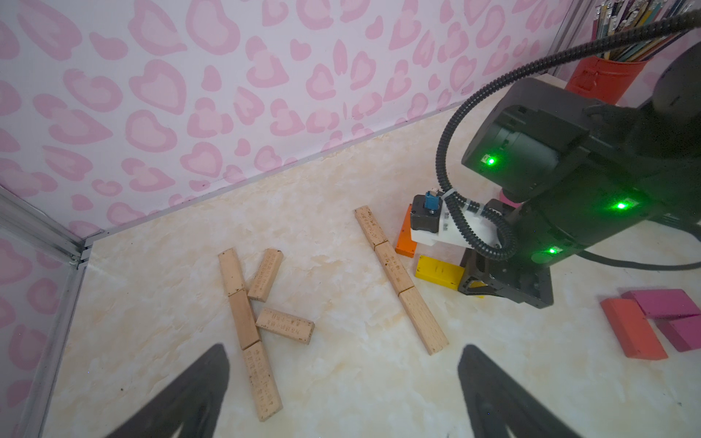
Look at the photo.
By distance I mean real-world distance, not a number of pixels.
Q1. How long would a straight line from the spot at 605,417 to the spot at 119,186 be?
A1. approx 75.8 cm

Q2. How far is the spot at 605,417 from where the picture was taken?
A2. 25.1 cm from the camera.

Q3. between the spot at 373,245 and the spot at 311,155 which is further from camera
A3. The spot at 311,155 is the more distant one.

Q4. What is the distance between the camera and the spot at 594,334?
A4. Somewhere near 29.4 cm.

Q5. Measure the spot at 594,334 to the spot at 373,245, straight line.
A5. About 28.6 cm apart.

